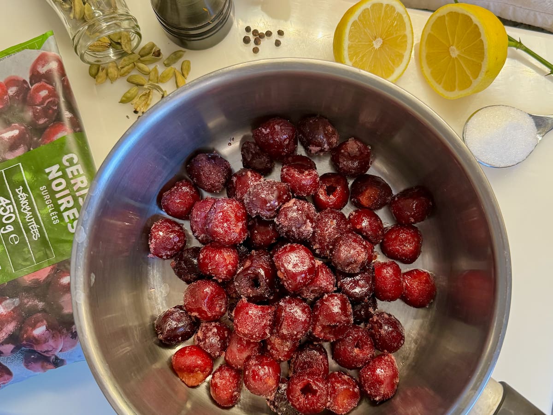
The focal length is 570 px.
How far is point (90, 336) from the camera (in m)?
0.259
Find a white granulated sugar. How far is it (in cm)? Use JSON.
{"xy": [500, 135], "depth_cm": 31.7}
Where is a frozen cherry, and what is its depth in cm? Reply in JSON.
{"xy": [379, 377], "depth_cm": 28.4}
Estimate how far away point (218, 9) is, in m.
0.307
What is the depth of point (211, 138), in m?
0.313
